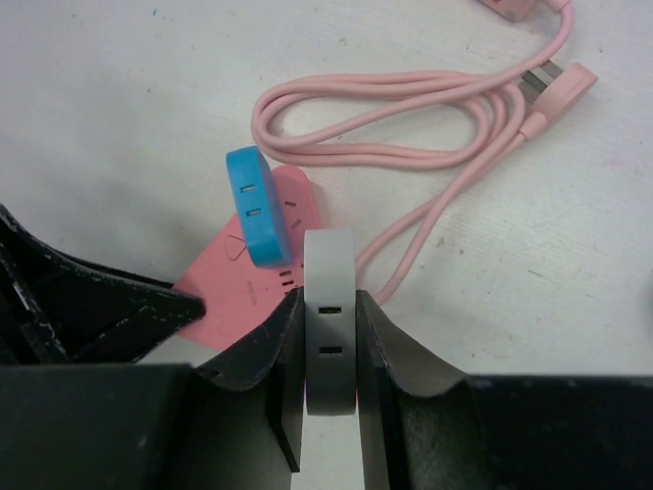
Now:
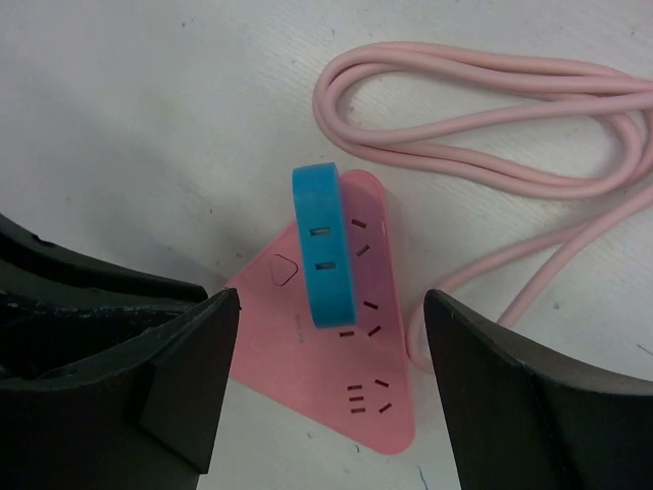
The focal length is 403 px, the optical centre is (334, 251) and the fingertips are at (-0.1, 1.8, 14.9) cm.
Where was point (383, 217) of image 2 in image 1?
[309, 199]
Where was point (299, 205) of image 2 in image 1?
[232, 174]
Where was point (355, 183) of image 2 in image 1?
[284, 173]
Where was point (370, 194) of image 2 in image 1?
[297, 181]
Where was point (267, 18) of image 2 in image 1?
[211, 76]
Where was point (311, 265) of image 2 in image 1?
[243, 214]
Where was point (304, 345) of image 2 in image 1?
[257, 306]
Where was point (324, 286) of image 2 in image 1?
[255, 230]
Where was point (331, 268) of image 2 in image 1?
[258, 213]
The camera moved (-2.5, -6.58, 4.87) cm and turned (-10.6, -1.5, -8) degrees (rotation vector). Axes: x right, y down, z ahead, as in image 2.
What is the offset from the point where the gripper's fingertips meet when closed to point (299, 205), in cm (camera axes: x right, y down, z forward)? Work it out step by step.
Same point in image 1: (232, 174)
Lens distortion: small
Corrected for the turn = (232, 174) rotated by (10.6, 1.5, 8) degrees = (255, 80)
Disparity in y = 80 - 205 = -125 px
Pixels from centre = 80 - 251 = -171 px
Depth = (focal length * move down - pixels from centre * move ahead) / disparity = (403 * (-6.58) - (-171) * 4.87) / (-125) = (-2651.74 - (-832.77)) / (-125) = -1818.97 / (-125) = 14.6 cm
Right of the camera = (x - centre x) * depth / focal length = (299 - 334) * 14.6 / 403 = -1.3 cm
Down from the camera = (y - centre y) * depth / focal length = (205 - 251) * 14.6 / 403 = -1.7 cm
From the fingertips = (right, down, depth) - fingertips = (-1.3, -1.7, 14.6) - (-0.1, 1.8, 14.9) = (-1.2, -3.5, -0.3) cm
Would the fingertips close on that exact spot? no
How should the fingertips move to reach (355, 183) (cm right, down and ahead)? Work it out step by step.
Same point in image 1: (284, 173)
Lens distortion: small
Corrected for the turn = (284, 173) rotated by (10.6, 1.5, 8) degrees = (309, 86)
Disparity in y = 86 - 183 = -97 px
Pixels from centre = 86 - 251 = -165 px
Depth = (focal length * move down - pixels from centre * move ahead) / disparity = (403 * (-6.58) - (-165) * 4.87) / (-97) = (-2651.74 - (-803.55)) / (-97) = -1848.19 / (-97) = 19.1 cm
Right of the camera = (x - centre x) * depth / focal length = (355 - 334) * 19.1 / 403 = 1.0 cm
Down from the camera = (y - centre y) * depth / focal length = (183 - 251) * 19.1 / 403 = -3.2 cm
From the fingertips = (right, down, depth) - fingertips = (1.0, -3.2, 19.1) - (-0.1, 1.8, 14.9) = (1.1, -5.0, 4.2) cm
Would the fingertips close on that exact spot? no
